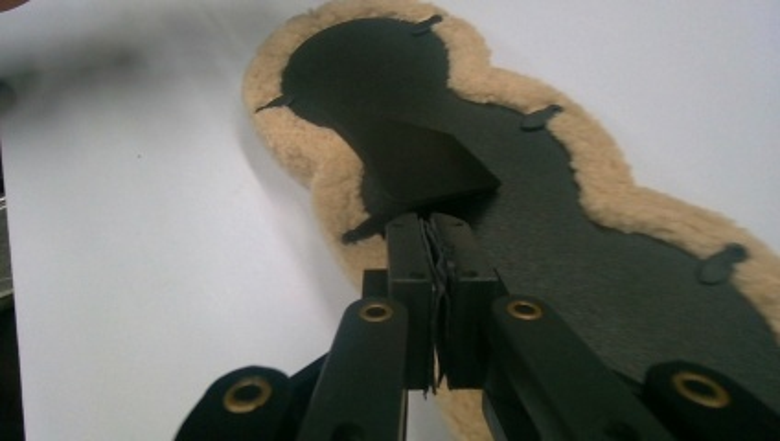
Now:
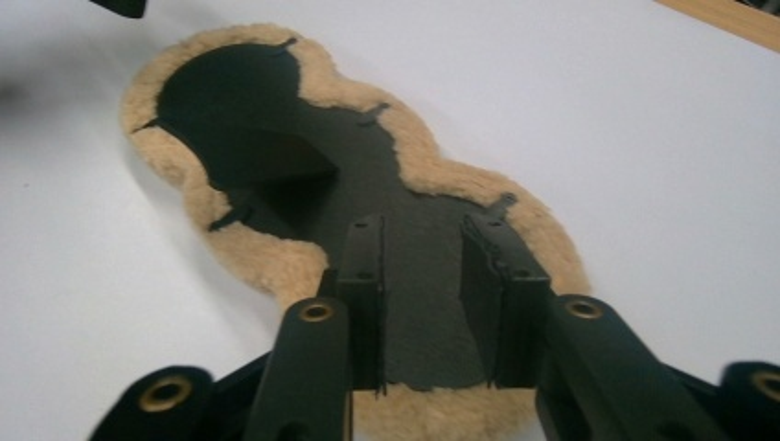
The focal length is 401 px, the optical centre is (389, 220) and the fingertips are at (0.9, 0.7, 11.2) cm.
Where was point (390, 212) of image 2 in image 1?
[571, 247]
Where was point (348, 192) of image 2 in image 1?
[514, 214]
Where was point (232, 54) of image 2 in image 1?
[367, 29]
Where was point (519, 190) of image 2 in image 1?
[753, 242]
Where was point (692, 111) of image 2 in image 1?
out of view
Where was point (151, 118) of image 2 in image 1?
[276, 96]
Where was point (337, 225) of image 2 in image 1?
[501, 253]
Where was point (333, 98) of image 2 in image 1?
[492, 92]
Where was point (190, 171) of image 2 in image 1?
[322, 165]
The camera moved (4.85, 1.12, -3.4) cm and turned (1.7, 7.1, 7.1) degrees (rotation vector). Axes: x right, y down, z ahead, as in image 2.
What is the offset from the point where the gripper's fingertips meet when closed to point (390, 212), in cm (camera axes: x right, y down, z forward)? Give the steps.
Same point in image 1: (571, 247)
Lens distortion: small
Without the rotation = (571, 247) rotated by (-1.7, -7.1, -7.1) degrees = (517, 239)
Disparity in x = 517 - 390 = 127 px
Pixels from centre = 517 - 389 = 128 px
Depth = (focal length * move right - pixels from centre * move ahead) / disparity = (401 * 4.85 - 128 * (-3.4)) / 127 = (1944.85 - (-435.2)) / 127 = 2380.05 / 127 = 18.7 cm
Right of the camera = (x - centre x) * depth / focal length = (390 - 389) * 18.7 / 401 = 0.0 cm
Down from the camera = (y - centre y) * depth / focal length = (212 - 220) * 18.7 / 401 = -0.4 cm
Offset = (right, down, depth) - fingertips = (0.0, -0.4, 18.7) - (0.9, 0.7, 11.2) = (-0.9, -1.1, 7.5) cm
Would closing now pinch that exact spot? no
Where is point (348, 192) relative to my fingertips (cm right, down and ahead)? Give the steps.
Same point in image 1: (514, 214)
Lens distortion: small
Without the rotation = (514, 214) rotated by (-1.7, -7.1, -7.1) degrees = (460, 214)
Disparity in x = 460 - 348 = 112 px
Pixels from centre = 460 - 389 = 71 px
Depth = (focal length * move right - pixels from centre * move ahead) / disparity = (401 * 4.85 - 71 * (-3.4)) / 112 = (1944.85 - (-241.4)) / 112 = 2186.25 / 112 = 19.5 cm
Right of the camera = (x - centre x) * depth / focal length = (348 - 389) * 19.5 / 401 = -2.0 cm
Down from the camera = (y - centre y) * depth / focal length = (192 - 220) * 19.5 / 401 = -1.4 cm
Offset = (right, down, depth) - fingertips = (-2.0, -1.4, 19.5) - (0.9, 0.7, 11.2) = (-2.9, -2.1, 8.3) cm
Would closing now pinch that exact spot? no
